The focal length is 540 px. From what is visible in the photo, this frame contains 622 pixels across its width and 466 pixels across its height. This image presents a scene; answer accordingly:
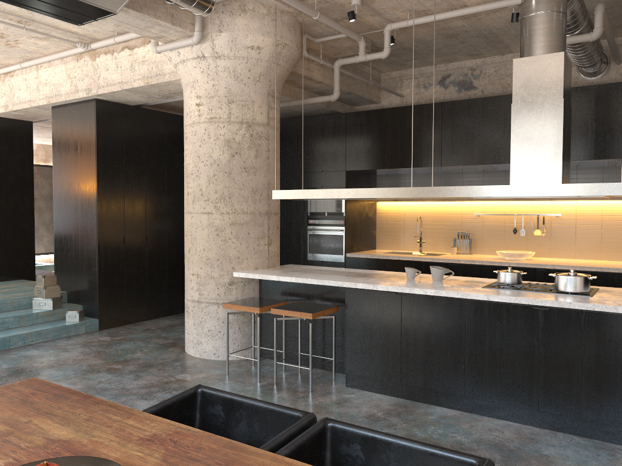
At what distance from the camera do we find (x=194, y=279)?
228 inches

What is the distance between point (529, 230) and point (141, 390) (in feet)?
18.0

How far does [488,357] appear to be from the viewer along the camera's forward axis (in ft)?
13.5

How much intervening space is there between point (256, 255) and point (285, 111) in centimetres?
355

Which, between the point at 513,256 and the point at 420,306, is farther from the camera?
the point at 513,256

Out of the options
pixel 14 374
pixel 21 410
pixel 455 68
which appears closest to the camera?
pixel 21 410

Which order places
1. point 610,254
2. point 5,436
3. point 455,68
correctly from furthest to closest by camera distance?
point 455,68 > point 610,254 > point 5,436

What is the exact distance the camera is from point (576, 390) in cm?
378

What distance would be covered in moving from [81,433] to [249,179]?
391 centimetres

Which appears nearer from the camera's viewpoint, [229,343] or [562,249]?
[229,343]

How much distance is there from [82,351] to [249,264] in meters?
2.16

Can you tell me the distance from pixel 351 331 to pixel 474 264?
281 cm

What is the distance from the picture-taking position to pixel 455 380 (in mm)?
4267

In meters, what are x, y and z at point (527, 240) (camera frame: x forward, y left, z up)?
(7.50, -3.02, -0.11)

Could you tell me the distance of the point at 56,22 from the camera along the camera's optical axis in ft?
19.6

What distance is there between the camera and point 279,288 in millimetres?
5636

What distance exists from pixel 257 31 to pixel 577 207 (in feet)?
15.5

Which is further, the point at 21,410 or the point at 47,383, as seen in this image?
the point at 47,383

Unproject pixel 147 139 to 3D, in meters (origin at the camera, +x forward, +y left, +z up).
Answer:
(7.63, 2.31, 1.32)

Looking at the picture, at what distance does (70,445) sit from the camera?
1894 millimetres

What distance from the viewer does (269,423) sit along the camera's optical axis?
2.35 metres

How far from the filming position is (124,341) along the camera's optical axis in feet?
21.3

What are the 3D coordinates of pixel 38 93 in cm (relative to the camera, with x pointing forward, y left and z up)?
(741, 375, 193)
